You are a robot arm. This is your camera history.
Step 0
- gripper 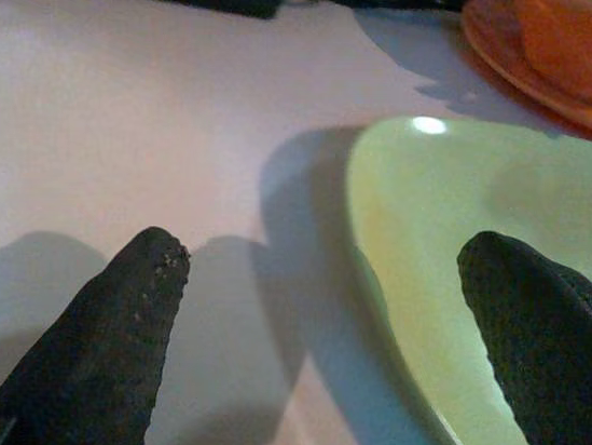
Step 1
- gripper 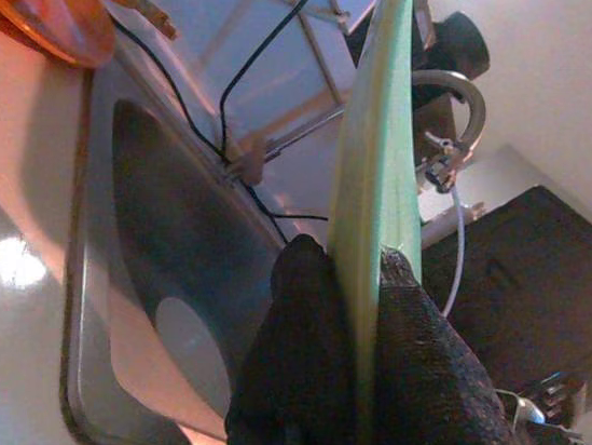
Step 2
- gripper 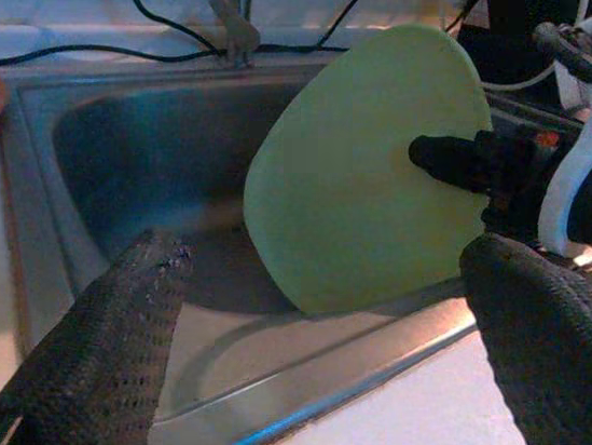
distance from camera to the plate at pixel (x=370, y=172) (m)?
0.310 m
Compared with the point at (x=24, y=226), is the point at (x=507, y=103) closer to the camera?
no
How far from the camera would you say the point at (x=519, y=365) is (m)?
0.078 m
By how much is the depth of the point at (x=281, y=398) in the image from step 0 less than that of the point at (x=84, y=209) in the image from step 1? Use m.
0.099 m
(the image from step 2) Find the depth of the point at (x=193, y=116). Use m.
0.463 m
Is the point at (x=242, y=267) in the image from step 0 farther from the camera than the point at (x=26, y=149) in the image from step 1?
no
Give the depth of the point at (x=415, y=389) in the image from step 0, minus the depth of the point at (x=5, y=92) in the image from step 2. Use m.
-0.208 m
